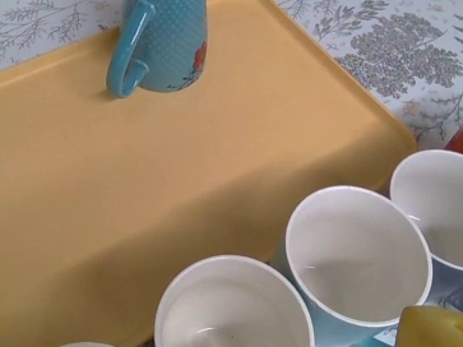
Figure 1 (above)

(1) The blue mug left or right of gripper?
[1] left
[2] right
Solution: 1
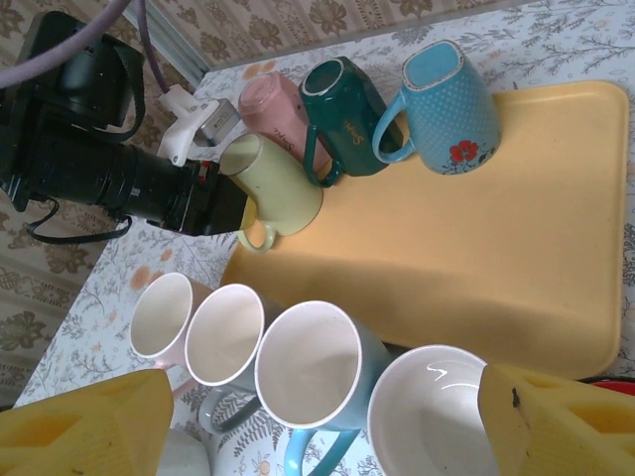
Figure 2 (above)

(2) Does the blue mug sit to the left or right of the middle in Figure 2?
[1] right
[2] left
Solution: 1
